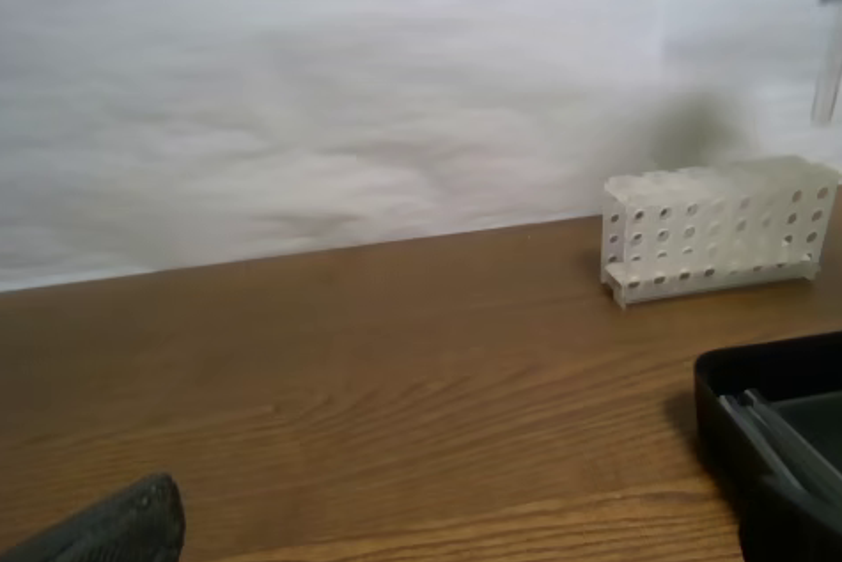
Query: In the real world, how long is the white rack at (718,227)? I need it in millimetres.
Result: ~194 mm
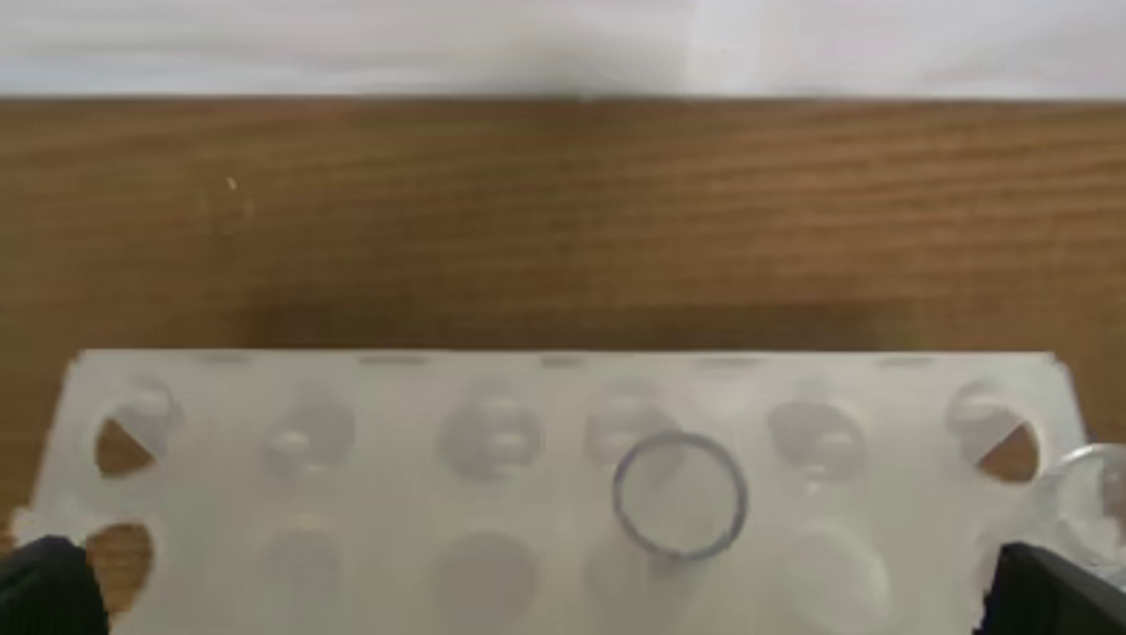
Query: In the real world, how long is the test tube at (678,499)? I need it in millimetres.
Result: ~33 mm
